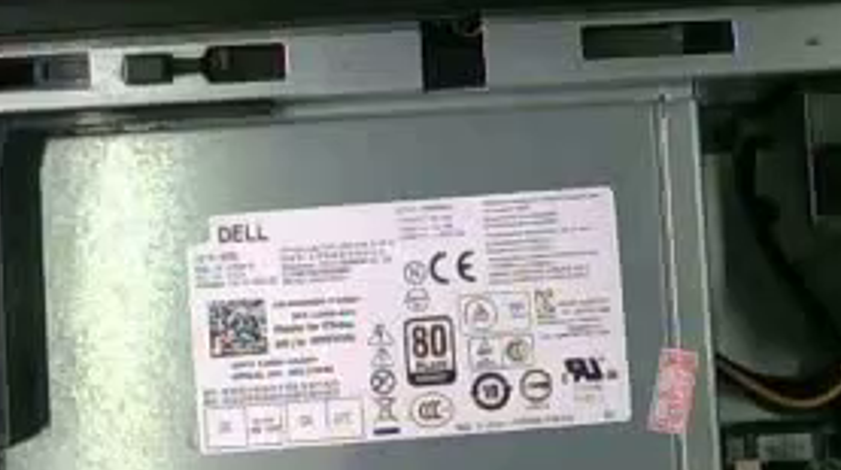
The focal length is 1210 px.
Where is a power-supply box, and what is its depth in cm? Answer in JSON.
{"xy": [377, 319], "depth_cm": 21.5}
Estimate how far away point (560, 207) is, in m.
0.217
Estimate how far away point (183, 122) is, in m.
0.214
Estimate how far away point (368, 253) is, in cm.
21.5
